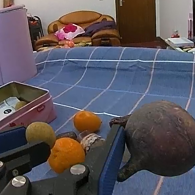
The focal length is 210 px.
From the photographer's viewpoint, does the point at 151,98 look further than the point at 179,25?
No

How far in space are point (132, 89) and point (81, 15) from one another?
3839mm

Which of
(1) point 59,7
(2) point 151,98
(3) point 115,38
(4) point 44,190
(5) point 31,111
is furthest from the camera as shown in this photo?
(1) point 59,7

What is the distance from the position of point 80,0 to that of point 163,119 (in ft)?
14.735

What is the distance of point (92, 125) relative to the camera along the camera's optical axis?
0.991 feet

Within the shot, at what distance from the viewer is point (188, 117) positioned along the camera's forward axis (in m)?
0.105

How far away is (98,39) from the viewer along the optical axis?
3.358 metres

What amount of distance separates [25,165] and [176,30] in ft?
11.279

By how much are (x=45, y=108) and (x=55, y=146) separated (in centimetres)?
13.0

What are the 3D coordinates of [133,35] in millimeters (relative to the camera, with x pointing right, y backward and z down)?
(760, -4375, -1366)

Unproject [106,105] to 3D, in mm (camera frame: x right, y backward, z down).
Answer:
(16, -382, 15)

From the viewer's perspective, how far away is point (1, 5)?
4050mm

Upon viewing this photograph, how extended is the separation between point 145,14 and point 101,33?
145.6 centimetres

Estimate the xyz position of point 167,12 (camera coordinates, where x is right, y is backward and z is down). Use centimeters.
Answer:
(124.4, -345.9, -159.6)

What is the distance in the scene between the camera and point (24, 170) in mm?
130

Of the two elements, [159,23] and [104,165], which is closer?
[104,165]

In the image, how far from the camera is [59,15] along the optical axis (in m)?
4.218

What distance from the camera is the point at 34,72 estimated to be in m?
0.616

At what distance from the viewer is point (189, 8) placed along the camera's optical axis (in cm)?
235.1

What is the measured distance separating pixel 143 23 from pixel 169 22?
38.25 inches

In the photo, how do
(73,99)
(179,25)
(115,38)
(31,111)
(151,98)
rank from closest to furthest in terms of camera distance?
(31,111), (151,98), (73,99), (179,25), (115,38)

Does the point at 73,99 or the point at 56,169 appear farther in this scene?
the point at 73,99

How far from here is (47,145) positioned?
0.510 ft
